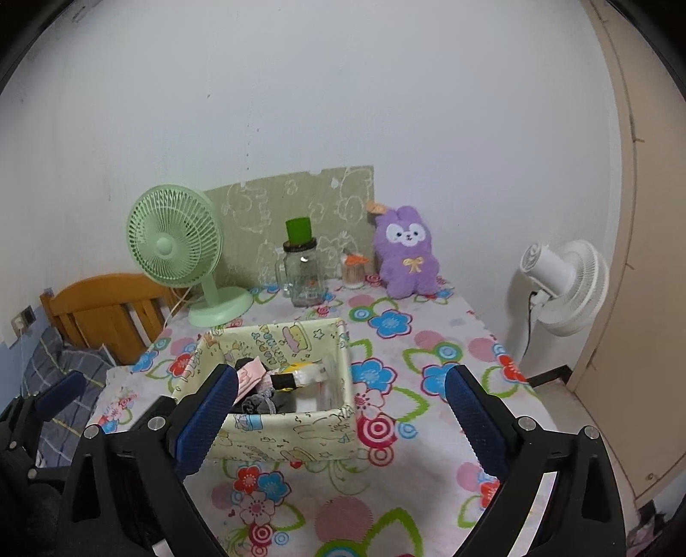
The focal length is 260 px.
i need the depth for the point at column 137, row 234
Close to 392 millimetres.
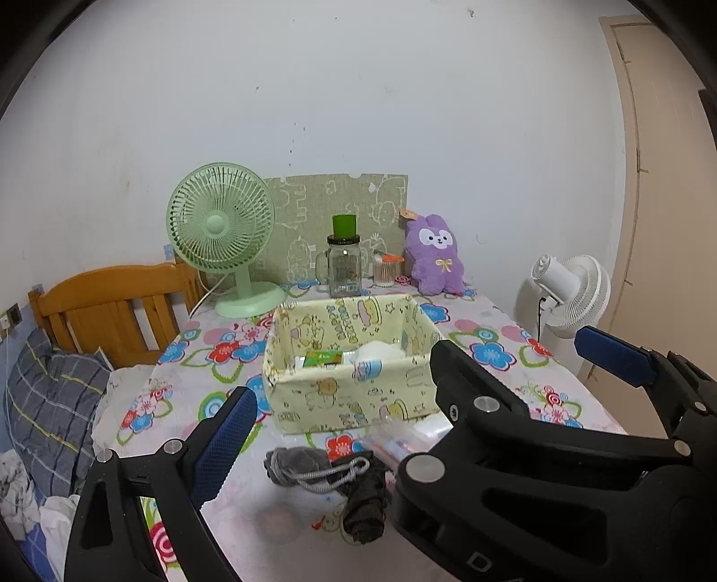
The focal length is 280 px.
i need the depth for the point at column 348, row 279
Close to 590 millimetres.
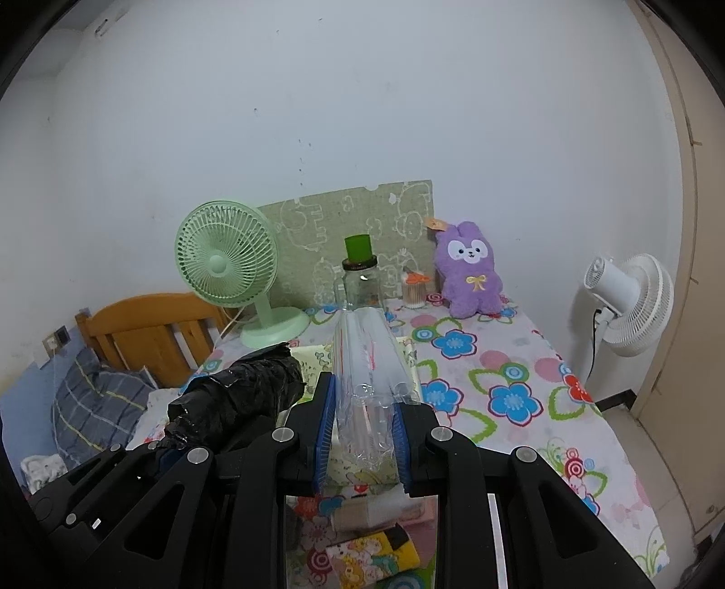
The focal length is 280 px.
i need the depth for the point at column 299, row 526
Close to 218 millimetres.
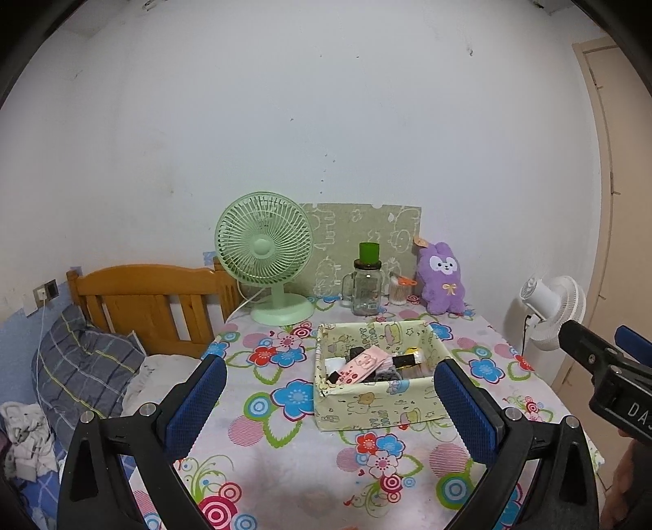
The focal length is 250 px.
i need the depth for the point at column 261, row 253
Close to 496 millimetres.
